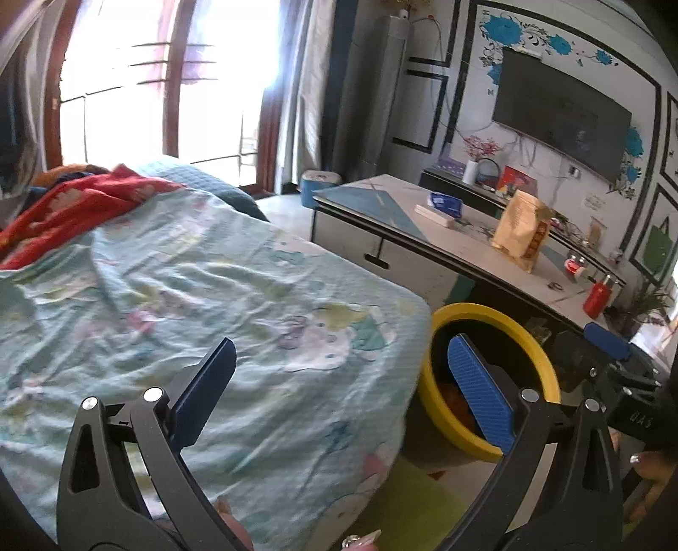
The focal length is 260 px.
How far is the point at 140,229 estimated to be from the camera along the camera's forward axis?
350 millimetres

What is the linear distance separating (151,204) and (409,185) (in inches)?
49.38

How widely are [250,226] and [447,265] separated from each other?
2.060 feet

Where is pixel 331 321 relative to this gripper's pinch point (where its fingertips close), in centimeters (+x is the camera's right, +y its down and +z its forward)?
(-0.7, 2.0, 14.2)

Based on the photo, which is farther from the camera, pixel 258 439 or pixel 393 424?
pixel 393 424

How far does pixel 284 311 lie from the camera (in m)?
0.27

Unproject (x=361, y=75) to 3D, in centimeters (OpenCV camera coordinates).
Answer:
(19.7, -171.5, 182.7)

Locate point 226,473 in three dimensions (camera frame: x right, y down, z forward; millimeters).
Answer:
(-77, 139, 126)

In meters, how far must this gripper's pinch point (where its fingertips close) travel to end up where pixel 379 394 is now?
0.11

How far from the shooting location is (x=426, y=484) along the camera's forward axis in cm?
21.4

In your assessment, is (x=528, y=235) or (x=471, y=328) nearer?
(x=471, y=328)

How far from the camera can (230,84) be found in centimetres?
139.3

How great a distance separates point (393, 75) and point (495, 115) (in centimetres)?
93.5

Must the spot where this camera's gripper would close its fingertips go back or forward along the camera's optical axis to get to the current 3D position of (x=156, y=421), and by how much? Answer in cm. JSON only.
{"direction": "back", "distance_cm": 8.3}

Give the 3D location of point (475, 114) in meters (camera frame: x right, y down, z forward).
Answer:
(1.190, -1.357, 1.747)

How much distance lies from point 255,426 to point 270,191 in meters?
2.20

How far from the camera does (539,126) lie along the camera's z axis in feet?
4.56

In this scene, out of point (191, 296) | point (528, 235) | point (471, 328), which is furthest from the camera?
point (528, 235)

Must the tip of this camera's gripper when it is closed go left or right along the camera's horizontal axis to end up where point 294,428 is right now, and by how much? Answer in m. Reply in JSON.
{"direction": "left", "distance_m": 0.032}

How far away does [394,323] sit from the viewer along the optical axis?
28.3 centimetres

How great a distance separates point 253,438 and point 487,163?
242.2 centimetres

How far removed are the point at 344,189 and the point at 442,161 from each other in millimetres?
1467

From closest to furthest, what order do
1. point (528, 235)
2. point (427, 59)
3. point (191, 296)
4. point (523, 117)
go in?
point (191, 296) < point (528, 235) < point (523, 117) < point (427, 59)

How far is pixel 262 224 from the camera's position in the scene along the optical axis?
1.375 feet

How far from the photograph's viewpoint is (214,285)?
284 millimetres

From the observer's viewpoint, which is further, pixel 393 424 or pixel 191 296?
pixel 191 296

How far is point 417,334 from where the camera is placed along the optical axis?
0.911ft
